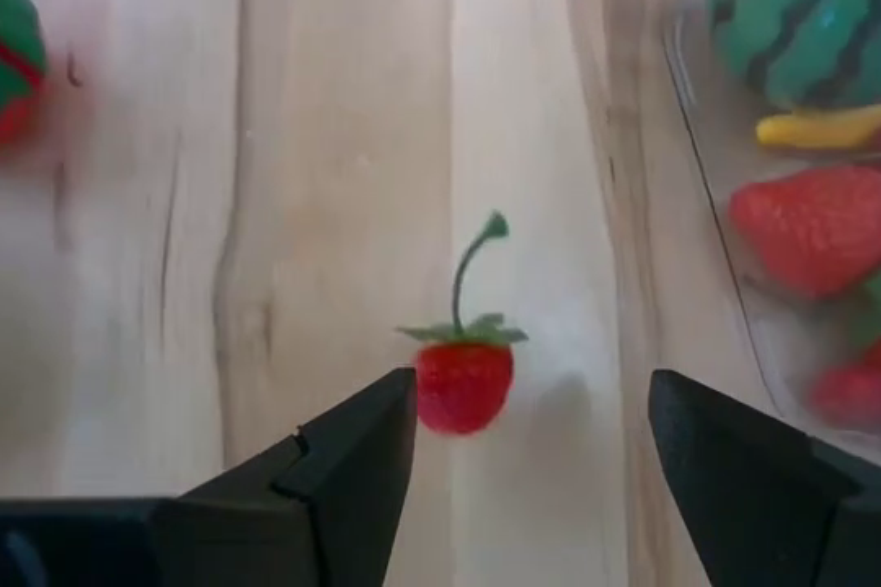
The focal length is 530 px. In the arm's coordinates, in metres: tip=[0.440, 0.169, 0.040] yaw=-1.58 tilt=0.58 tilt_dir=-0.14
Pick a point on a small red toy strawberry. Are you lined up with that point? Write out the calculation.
Small red toy strawberry: pixel (462, 364)
Going straight down, the gripper lands at: (519, 395)
Offset right in the image ≈ -0.015 m
Offset up in the image ≈ 0.006 m
Image right, in the arm's axes = (cos(yaw), sin(yaw)) = (cos(-1.58), sin(-1.58)) = (-0.009, -1.000)
Image up, in the arm's axes = (-sin(yaw), cos(yaw)) = (1.000, -0.009)
Move = offset right · image right + offset up · image up = -0.015 · (-0.009, -1.000) + 0.006 · (1.000, -0.009) = (0.006, 0.015) m
Target = tip + move = (0.440, 0.169) + (0.006, 0.015) = (0.446, 0.184) m
Distance to move = √(0.006² + 0.015²) = 0.016 m
Lined up (within 0.02 m)? 0.016 < 0.02, so yes
